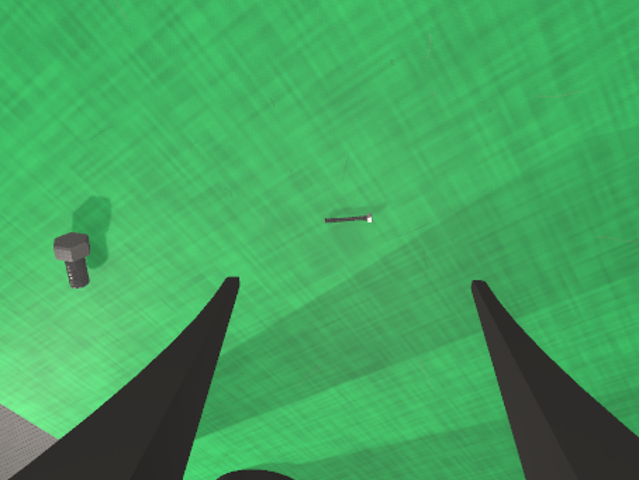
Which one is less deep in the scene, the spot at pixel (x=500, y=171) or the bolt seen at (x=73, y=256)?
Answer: the spot at pixel (x=500, y=171)
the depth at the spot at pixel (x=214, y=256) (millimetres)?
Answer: 230 mm
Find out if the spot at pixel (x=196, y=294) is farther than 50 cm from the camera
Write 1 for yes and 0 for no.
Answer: 0
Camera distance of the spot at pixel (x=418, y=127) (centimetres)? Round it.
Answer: 18 cm
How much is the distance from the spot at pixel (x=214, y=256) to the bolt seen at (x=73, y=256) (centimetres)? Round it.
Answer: 7 cm
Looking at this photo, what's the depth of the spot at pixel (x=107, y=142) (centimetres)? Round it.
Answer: 20 cm
